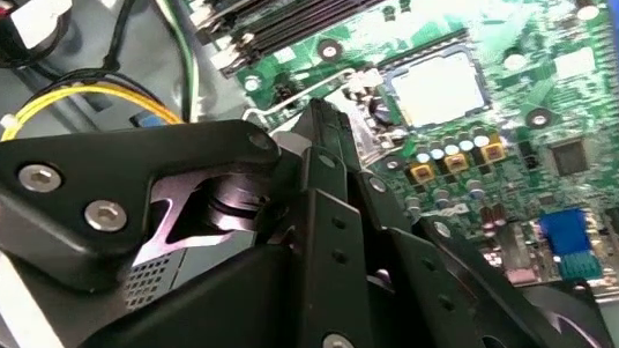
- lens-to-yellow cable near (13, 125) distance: 181 mm
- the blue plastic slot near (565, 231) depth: 244 mm
